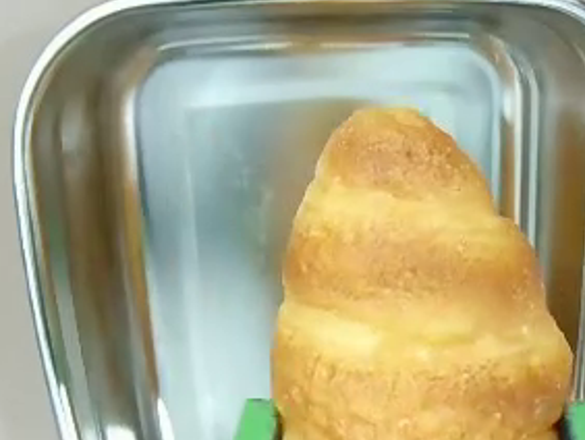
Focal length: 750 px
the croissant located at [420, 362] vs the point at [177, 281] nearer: the croissant located at [420, 362]
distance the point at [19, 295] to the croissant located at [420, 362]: 0.132 m
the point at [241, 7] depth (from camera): 0.140 m
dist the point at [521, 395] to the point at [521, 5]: 0.073 m
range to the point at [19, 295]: 0.205 m
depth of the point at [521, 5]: 0.135 m
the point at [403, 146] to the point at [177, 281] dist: 0.096 m
